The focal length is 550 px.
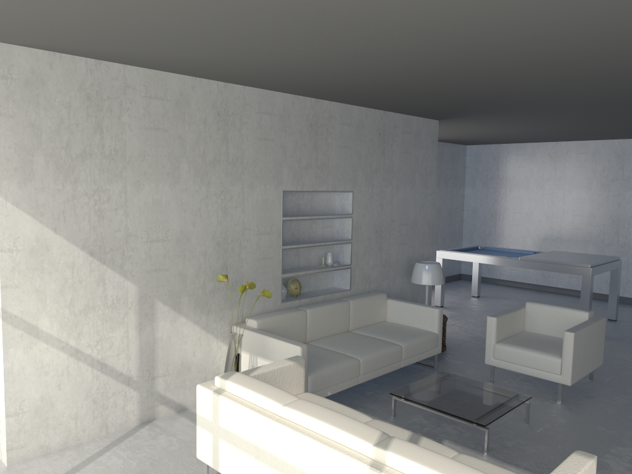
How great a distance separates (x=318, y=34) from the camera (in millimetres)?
2806

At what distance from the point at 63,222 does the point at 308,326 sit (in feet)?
7.16

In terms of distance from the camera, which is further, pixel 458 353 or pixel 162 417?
pixel 458 353

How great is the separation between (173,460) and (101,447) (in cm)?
54

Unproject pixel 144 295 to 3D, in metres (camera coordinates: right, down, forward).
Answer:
(-1.21, 0.42, 3.86)

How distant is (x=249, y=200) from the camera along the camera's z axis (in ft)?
14.7

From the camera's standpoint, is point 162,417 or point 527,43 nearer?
point 527,43

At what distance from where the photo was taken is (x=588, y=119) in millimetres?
6002

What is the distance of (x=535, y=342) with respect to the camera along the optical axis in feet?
15.8

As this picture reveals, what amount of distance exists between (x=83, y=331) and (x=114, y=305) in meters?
0.26

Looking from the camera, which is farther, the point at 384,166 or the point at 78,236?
the point at 384,166

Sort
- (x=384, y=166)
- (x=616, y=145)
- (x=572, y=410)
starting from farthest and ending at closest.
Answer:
(x=616, y=145), (x=384, y=166), (x=572, y=410)

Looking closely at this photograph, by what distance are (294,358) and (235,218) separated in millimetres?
1327

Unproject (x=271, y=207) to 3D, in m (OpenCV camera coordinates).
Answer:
(-0.38, -0.25, 4.64)

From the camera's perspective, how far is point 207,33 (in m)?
2.83

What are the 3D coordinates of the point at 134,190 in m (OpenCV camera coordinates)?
(-1.24, -0.32, 3.75)

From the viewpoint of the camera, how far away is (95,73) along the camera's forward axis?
138 inches

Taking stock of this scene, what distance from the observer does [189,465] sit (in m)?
3.37

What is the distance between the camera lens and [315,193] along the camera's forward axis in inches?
209

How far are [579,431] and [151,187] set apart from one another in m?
3.51

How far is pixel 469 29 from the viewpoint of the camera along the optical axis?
8.74 ft

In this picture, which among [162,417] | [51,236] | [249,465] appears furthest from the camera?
[162,417]

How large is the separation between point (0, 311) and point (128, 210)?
0.99m
